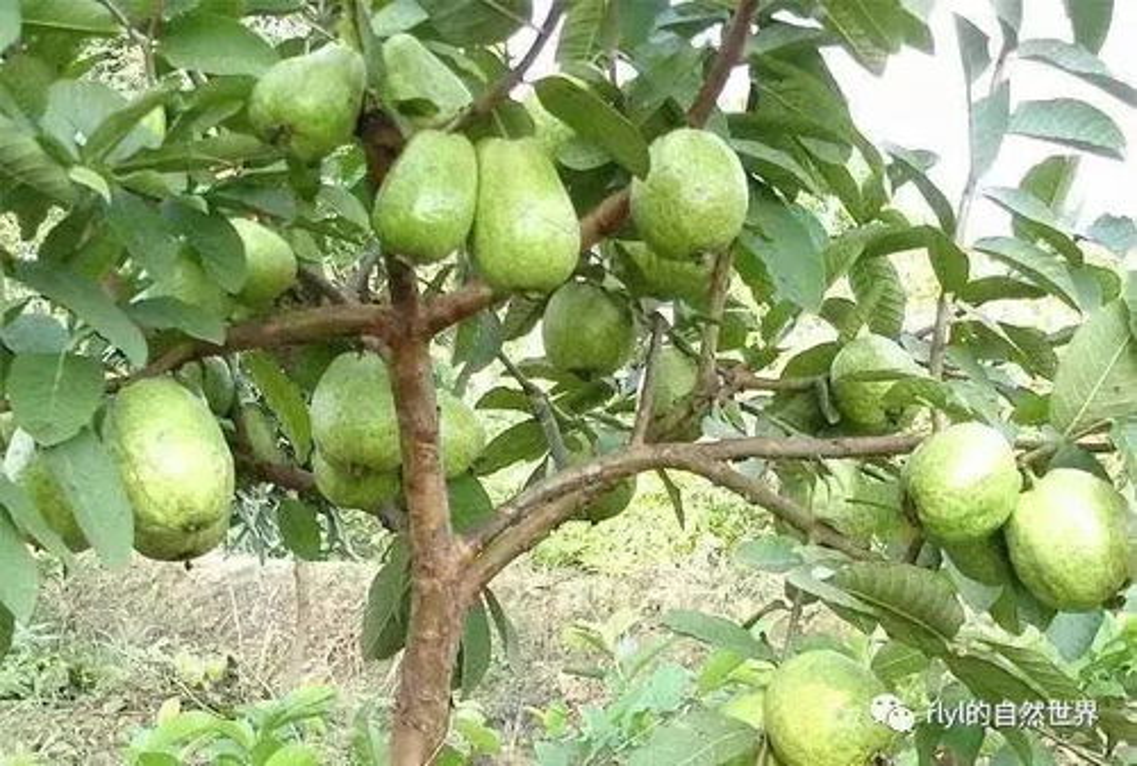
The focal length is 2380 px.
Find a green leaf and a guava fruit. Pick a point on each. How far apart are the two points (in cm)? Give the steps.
Green leaf: pixel (94, 496), depth ≈ 132.3 cm
Guava fruit: pixel (171, 469), depth ≈ 138.6 cm
Offset in the image plane ≈ 3.5 cm
Depth offset = 138.6 - 132.3 = 6.3 cm
Distance = √(offset in the image plane² + depth offset²) = √(3.5² + 6.3²) = 7.2 cm
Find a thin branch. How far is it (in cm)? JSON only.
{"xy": [649, 380], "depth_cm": 160.2}
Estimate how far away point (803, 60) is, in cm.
150.0
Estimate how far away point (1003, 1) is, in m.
1.498
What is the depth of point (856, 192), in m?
1.600
